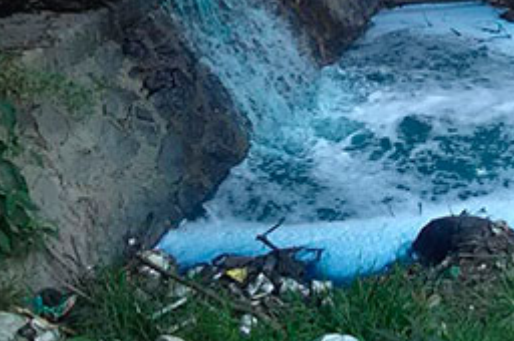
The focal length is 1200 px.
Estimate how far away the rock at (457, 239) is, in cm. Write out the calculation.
Opposite edges: (415, 257), (488, 218)
Real size ~ 38.7 cm
Size in pixels = sqrt((488 - 415)**2 + (257 - 218)**2) = 83 px
Depth = focal length * real size / size in pixels = 1200 * 38.7 / 83 = 559.5 cm
